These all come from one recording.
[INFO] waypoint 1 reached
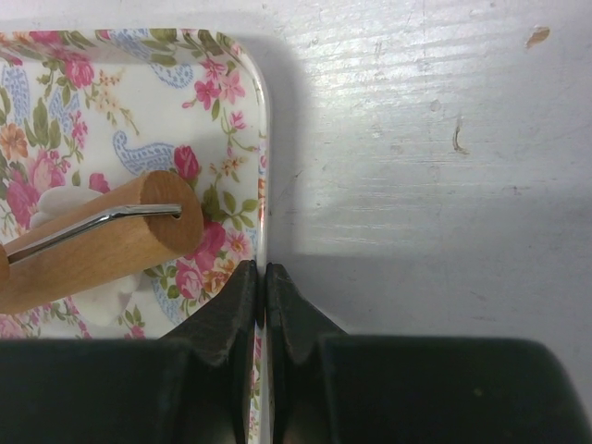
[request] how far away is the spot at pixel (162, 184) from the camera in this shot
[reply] 13.9cm
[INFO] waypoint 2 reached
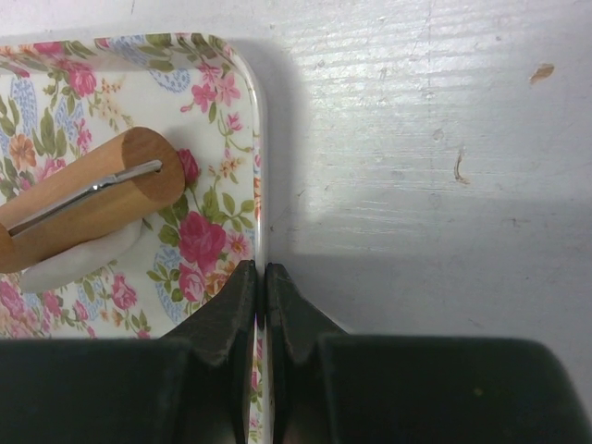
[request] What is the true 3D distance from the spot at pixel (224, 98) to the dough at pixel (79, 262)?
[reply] 8.5cm
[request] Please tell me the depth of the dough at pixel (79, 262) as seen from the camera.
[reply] 15.1cm
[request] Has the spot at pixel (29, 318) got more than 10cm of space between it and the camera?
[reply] yes
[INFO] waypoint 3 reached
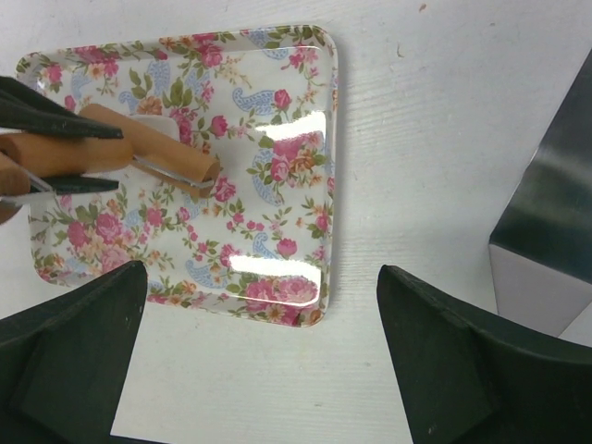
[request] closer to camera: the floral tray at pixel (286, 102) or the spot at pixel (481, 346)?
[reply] the spot at pixel (481, 346)
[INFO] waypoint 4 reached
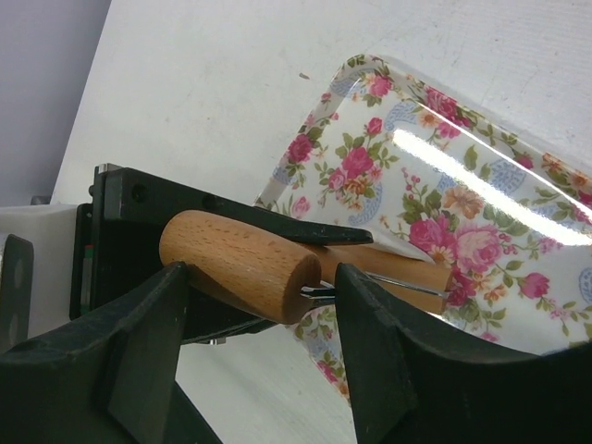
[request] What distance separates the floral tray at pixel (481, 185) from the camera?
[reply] 27.1cm
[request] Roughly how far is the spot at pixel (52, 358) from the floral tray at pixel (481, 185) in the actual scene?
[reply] 26.9cm
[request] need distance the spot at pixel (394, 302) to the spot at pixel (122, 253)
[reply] 11.0cm
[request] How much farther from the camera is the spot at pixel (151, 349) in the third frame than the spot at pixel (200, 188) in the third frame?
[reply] 7.5cm
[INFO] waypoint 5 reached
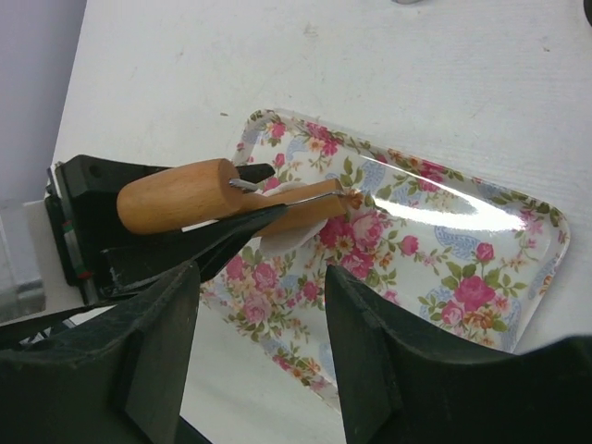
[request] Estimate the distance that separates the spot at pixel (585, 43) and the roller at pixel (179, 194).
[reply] 28.4cm
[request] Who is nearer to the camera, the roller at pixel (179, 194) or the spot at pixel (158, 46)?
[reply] the roller at pixel (179, 194)
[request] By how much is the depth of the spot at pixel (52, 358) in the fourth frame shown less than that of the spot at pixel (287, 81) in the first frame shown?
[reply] 7.0cm
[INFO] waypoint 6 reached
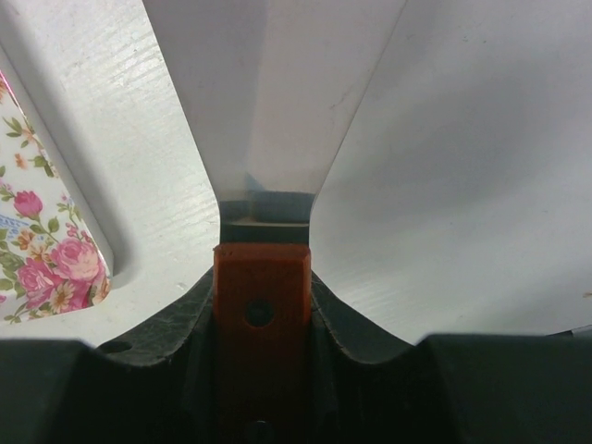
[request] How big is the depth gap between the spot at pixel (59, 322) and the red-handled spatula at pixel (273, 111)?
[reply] 12.8cm
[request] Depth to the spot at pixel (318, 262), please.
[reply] 19.3cm
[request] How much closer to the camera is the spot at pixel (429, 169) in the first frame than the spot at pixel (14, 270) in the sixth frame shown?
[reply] 9.4cm
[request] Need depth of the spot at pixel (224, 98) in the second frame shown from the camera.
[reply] 13.6cm
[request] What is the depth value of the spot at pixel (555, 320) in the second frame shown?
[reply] 11.2cm
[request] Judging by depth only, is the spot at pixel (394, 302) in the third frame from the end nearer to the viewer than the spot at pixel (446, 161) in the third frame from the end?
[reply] yes
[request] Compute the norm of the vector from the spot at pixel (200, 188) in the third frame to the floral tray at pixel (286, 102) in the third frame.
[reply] 8.8cm
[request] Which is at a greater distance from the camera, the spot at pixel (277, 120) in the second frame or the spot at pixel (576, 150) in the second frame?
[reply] the spot at pixel (277, 120) in the second frame
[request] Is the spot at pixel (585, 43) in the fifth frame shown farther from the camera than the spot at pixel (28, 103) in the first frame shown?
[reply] yes
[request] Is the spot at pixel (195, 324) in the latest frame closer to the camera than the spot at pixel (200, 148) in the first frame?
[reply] yes
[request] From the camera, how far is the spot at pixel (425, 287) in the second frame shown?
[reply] 12.5cm
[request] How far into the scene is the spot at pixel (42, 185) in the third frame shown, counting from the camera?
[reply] 16.2cm
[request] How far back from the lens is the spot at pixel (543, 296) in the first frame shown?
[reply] 11.4cm
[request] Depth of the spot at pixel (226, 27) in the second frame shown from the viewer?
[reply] 13.2cm
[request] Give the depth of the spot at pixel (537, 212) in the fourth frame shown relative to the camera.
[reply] 25.2cm
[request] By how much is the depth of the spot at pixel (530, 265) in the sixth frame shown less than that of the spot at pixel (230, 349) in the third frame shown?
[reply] 15.4cm
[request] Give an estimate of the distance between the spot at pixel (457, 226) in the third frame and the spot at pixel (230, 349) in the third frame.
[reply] 20.4cm
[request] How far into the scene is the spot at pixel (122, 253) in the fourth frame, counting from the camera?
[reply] 15.8cm
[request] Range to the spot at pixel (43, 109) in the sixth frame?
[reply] 17.1cm
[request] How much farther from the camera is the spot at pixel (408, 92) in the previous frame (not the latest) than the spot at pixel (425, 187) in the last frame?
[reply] 17.0cm
